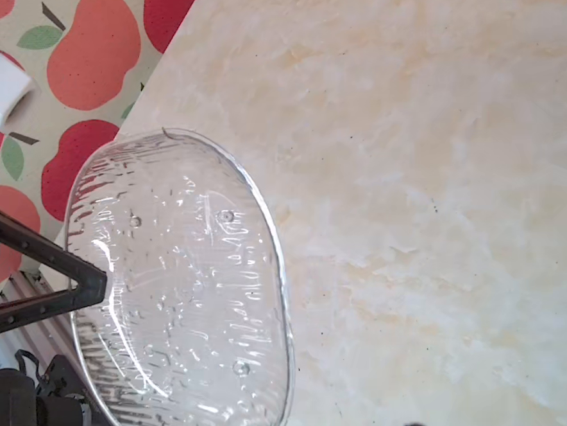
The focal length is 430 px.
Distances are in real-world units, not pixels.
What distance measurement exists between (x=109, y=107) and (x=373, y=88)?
0.485 m

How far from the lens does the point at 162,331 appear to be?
21.4 cm

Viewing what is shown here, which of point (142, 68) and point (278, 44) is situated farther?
point (142, 68)

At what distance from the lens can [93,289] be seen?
229 mm

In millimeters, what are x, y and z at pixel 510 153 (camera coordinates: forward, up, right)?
(395, 50, 198)

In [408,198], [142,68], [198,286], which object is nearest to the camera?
[198,286]

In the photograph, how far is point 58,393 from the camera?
55.9cm

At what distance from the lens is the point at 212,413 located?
0.194 meters

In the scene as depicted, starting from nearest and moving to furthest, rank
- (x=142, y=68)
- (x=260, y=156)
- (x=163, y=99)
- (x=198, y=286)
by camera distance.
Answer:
(x=198, y=286) → (x=260, y=156) → (x=163, y=99) → (x=142, y=68)

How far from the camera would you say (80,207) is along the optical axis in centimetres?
23.3

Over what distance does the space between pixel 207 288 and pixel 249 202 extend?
0.045 metres

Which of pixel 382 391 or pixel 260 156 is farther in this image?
pixel 260 156

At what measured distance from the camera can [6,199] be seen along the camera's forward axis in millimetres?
663

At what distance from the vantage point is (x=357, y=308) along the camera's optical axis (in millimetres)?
415

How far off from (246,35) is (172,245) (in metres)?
0.482

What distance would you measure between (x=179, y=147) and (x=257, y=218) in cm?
5.1

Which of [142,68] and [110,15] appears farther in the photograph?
[142,68]

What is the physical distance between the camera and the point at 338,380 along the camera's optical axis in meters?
0.402

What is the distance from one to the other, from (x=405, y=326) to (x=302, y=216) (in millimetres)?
151

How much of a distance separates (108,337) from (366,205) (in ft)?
0.941

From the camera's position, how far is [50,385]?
0.566 meters

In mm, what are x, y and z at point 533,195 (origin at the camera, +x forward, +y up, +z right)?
(376, 15, 207)

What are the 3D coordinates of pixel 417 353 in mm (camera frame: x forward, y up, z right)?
(378, -111, 112)
